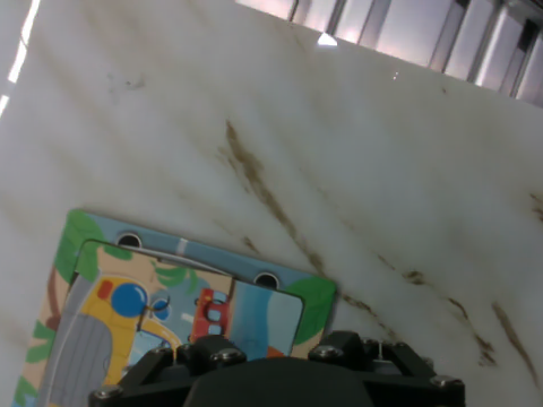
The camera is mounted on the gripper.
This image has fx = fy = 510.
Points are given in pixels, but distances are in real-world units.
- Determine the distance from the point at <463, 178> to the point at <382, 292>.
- 75 millimeters
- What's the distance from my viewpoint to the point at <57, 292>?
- 276 millimeters
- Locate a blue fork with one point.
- not in the image
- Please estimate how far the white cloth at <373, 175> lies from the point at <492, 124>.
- can't see any white cloth
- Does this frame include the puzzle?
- yes
